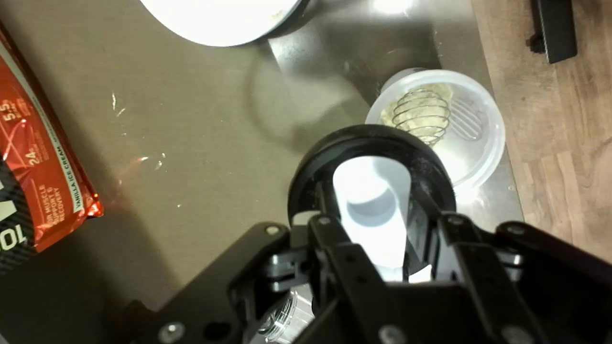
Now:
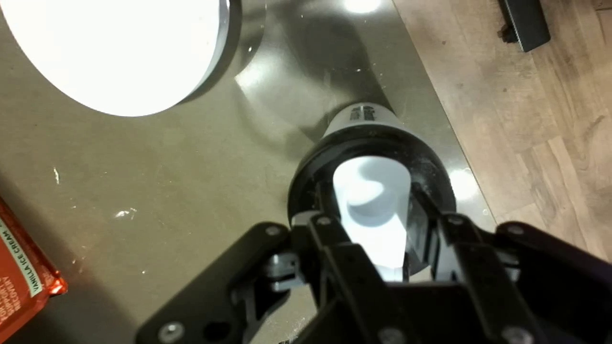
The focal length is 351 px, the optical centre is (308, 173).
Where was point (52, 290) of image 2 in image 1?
[89, 212]
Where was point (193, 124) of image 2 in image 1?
[254, 68]
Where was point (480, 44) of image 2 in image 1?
[507, 50]
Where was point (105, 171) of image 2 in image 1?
[161, 103]
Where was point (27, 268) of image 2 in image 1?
[73, 185]
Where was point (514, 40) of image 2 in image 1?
[541, 50]
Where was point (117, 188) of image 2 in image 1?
[169, 121]
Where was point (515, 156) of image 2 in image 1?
[522, 165]
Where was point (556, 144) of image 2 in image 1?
[564, 158]
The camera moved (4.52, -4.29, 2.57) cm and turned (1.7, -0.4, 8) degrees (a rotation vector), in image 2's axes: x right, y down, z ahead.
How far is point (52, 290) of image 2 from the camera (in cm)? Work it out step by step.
In image 1: (89, 212)
Lens distortion: small
Without the rotation = (89, 212) rotated by (-1.7, 0.4, -8) degrees = (100, 252)
Parallax in x = 100 - 52 = 48 px
Pixels from centre = 100 - 308 = -208 px
Depth = (focal length * move right - pixels from centre * move ahead) / parallax = (351 * 4.52 - (-208) * 2.57) / 48 = (1586.52 - (-534.56)) / 48 = 2121.08 / 48 = 44.2 cm
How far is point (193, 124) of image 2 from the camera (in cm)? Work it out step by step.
In image 1: (254, 68)
Lens distortion: small
Without the rotation = (254, 68) rotated by (-1.7, 0.4, -8) degrees = (244, 88)
Parallax in x = 244 - 193 = 51 px
Pixels from centre = 244 - 308 = -64 px
Depth = (focal length * move right - pixels from centre * move ahead) / parallax = (351 * 4.52 - (-64) * 2.57) / 51 = (1586.52 - (-164.48)) / 51 = 1751 / 51 = 34.3 cm
